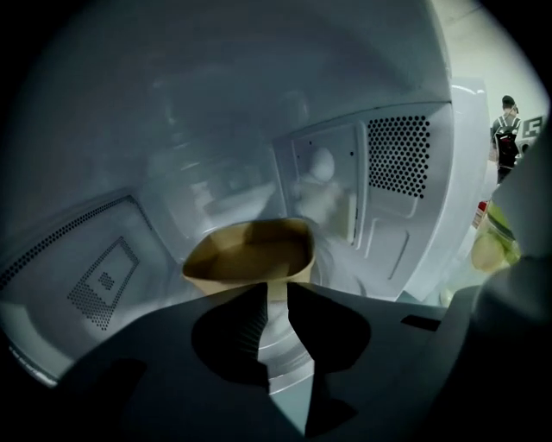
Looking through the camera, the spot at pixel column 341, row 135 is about 10.8 cm away.
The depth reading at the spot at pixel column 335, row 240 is 17.7 cm.
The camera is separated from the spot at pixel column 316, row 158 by 15.5 cm.
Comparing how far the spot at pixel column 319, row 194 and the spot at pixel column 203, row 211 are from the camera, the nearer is the spot at pixel column 319, row 194.
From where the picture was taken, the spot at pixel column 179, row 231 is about 24.7 cm away.
